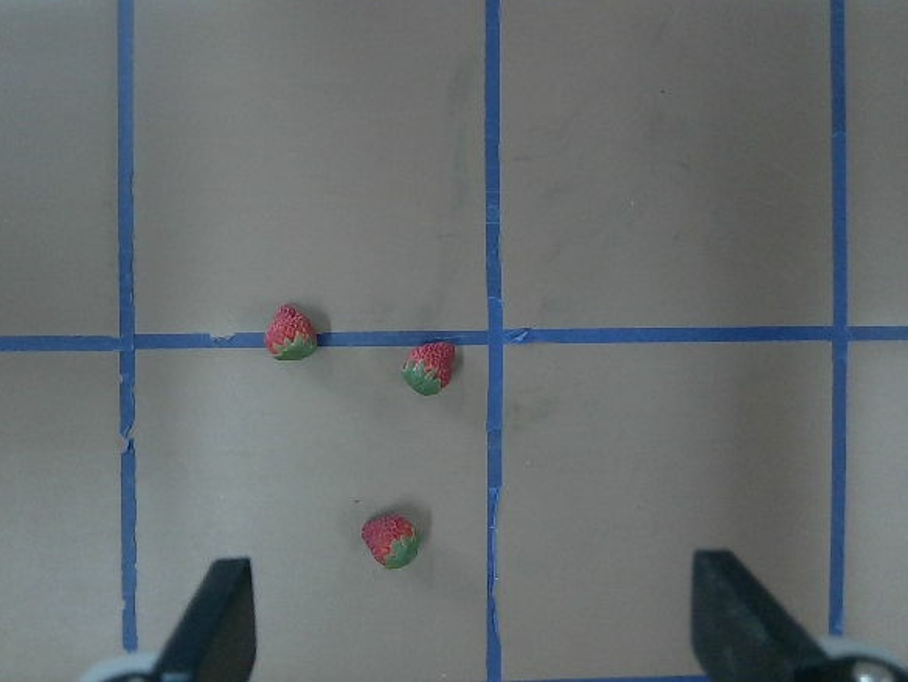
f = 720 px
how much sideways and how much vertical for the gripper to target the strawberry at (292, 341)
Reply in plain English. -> 3.6 inches left and 0.4 inches up, then it's aligned.
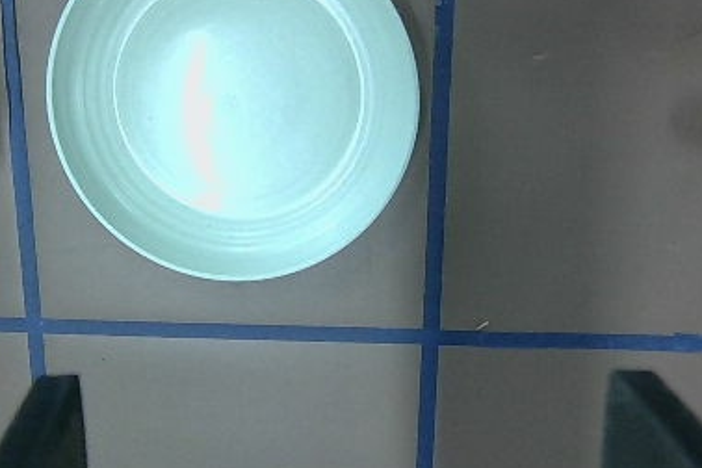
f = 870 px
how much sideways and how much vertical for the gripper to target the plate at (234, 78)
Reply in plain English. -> 1.7 inches left and 1.1 inches up, then it's aligned.
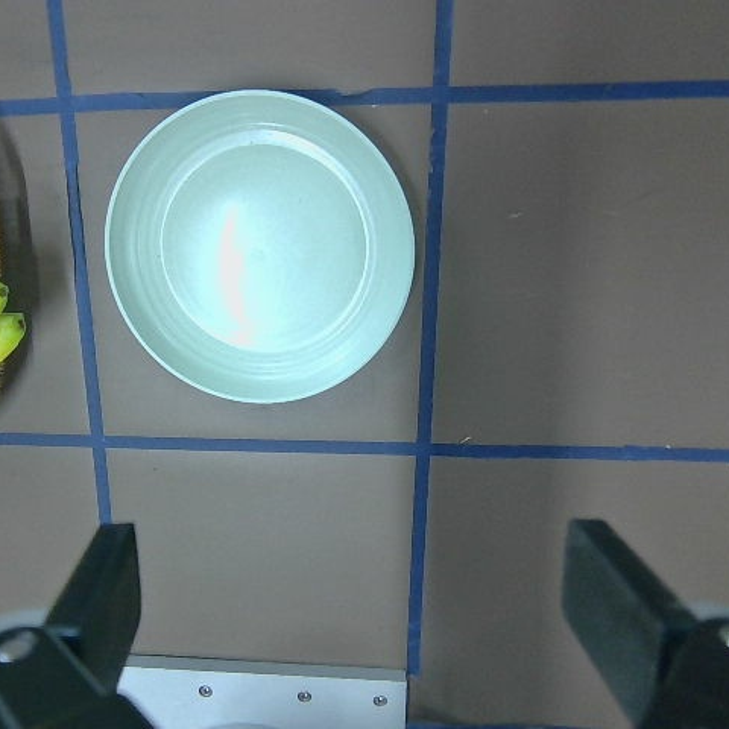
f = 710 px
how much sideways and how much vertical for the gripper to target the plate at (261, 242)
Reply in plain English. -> 1.7 inches left and 2.0 inches up, then it's aligned.
